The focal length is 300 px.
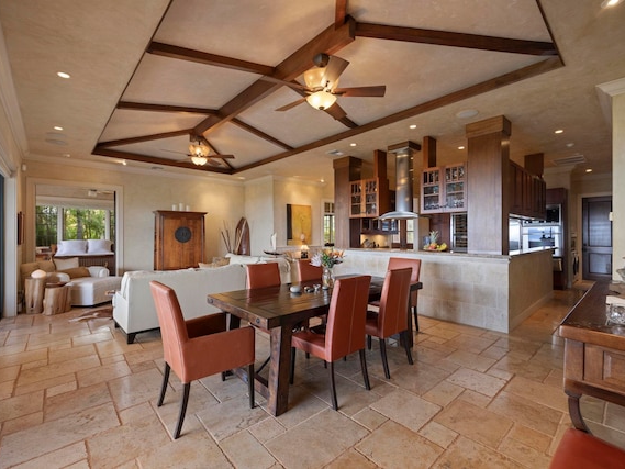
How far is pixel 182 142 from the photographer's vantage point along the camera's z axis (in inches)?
239

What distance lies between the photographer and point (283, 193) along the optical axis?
8.39 m

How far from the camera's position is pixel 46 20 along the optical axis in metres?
2.23

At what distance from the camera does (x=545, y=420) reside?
2072mm

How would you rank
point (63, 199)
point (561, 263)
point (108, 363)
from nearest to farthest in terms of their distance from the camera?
1. point (108, 363)
2. point (561, 263)
3. point (63, 199)

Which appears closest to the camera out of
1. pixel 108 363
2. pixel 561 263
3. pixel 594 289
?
pixel 594 289

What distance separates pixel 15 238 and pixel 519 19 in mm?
7017

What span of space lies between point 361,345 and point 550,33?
2929 millimetres

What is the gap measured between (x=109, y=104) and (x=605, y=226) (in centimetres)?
1070

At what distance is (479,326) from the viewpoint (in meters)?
4.07

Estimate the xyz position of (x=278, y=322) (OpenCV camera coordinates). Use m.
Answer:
(-0.24, 0.61, 2.11)

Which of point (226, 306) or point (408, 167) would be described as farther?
point (408, 167)

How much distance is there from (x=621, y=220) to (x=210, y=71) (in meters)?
4.73

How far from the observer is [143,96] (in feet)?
12.9

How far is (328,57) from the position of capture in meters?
2.71

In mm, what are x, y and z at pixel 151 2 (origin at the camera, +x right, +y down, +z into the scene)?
(-1068, -1537, 2031)

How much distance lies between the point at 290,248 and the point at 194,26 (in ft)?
20.5

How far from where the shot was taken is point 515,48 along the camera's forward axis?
8.81ft

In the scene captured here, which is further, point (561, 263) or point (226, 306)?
point (561, 263)

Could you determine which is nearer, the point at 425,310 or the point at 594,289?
the point at 594,289

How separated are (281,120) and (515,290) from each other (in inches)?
165

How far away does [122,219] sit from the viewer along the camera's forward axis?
23.2 feet

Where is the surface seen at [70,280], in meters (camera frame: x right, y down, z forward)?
(-4.39, 0.84, 5.61)
